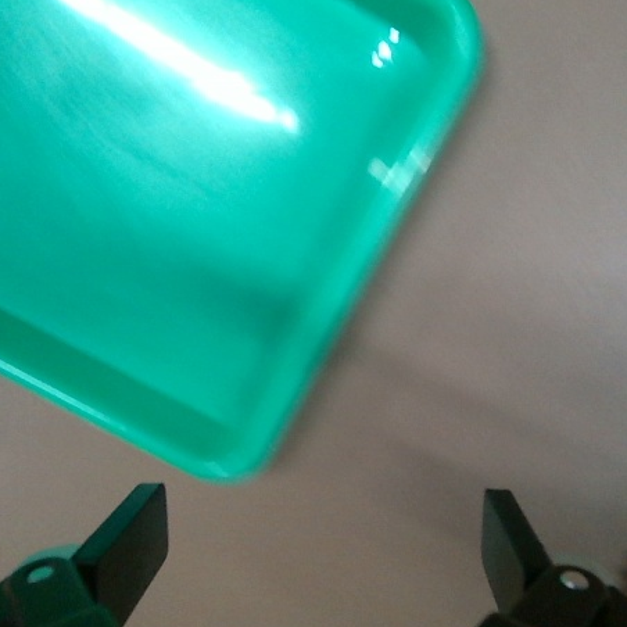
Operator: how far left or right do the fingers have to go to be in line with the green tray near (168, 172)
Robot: left by 3.3 in
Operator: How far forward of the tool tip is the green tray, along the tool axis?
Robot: 4.3 in
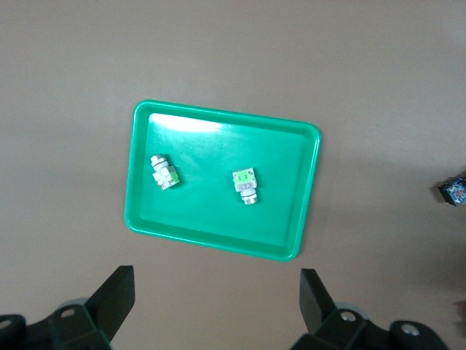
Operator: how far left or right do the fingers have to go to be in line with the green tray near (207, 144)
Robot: left by 1.6 in
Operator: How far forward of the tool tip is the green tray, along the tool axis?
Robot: 14.7 in
